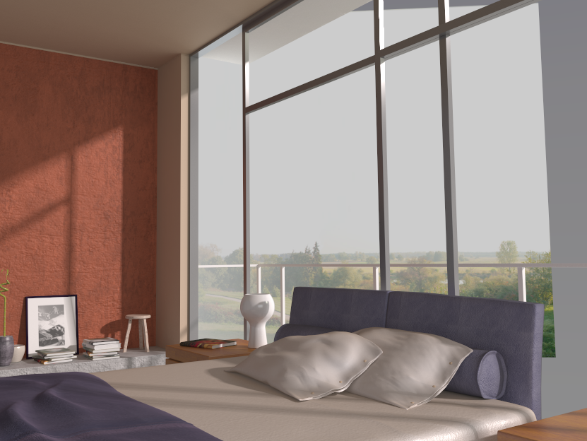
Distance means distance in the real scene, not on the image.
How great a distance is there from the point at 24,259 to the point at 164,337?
152 centimetres

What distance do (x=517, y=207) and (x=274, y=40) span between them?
727 inches

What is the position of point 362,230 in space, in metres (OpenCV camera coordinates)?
(2.48, 0.37, 22.71)

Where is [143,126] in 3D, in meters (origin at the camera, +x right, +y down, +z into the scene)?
(-1.56, -0.98, 6.44)

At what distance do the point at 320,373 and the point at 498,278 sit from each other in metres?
20.9

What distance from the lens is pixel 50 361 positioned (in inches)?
210

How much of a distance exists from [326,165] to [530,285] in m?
8.34

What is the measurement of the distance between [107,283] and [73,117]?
1.65 meters

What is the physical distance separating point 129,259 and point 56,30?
7.43ft

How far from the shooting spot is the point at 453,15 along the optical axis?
75.2ft

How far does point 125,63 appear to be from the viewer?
6371 millimetres

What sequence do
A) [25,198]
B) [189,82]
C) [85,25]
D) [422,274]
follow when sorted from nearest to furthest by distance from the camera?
1. [85,25]
2. [25,198]
3. [189,82]
4. [422,274]

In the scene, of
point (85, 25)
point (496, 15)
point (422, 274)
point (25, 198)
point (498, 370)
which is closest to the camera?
point (498, 370)

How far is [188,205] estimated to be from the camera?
238 inches

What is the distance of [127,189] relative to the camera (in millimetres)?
6308

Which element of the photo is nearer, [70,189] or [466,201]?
[70,189]

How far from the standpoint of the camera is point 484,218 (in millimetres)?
22390

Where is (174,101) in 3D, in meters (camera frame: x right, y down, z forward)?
(-1.18, -1.18, 6.18)

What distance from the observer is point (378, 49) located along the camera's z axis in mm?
3902

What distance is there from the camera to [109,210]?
244 inches

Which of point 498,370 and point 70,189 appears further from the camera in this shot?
point 70,189

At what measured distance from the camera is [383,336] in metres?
2.83

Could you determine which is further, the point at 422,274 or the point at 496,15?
the point at 422,274
